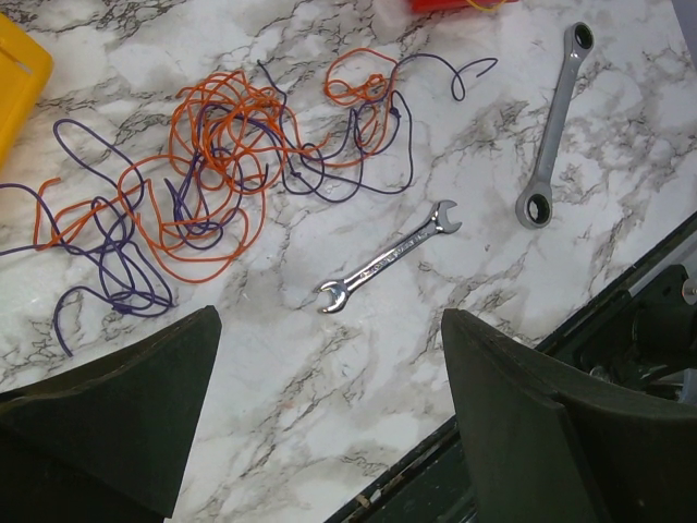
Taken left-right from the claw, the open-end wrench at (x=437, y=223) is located 7.9 centimeters right.
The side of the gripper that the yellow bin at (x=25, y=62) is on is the left.
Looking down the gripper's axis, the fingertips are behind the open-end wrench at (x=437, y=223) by 17.8 centimeters.
